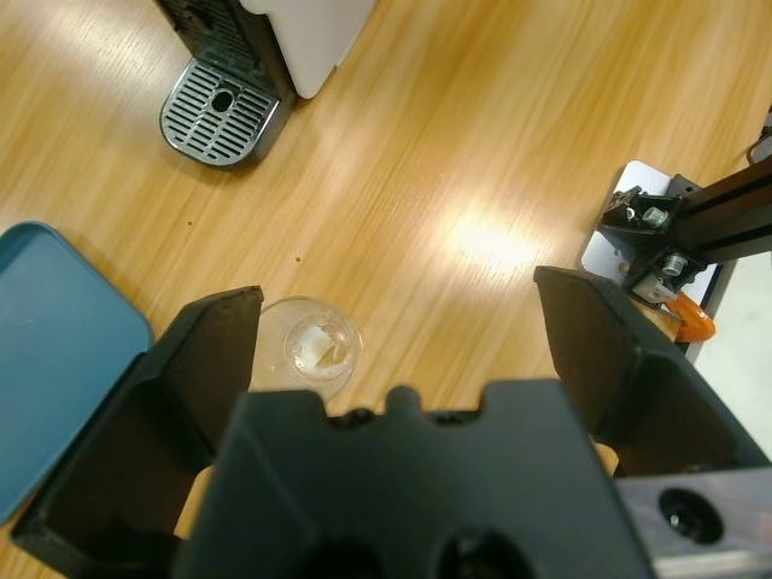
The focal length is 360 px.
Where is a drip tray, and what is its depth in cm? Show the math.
Pixel: (215, 115)
Opposite edges: (170, 95), (259, 139)
Size in pixels = √((259 - 170)² + (139 - 95)²) = 99 px
Real size ≈ 8.2 cm
Distance from the camera = focal length · real size / size in pixels = 360 · 8.2 / 99 = 29.8 cm
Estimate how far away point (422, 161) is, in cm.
31.9
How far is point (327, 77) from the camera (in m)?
0.32
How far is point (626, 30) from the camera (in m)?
0.33
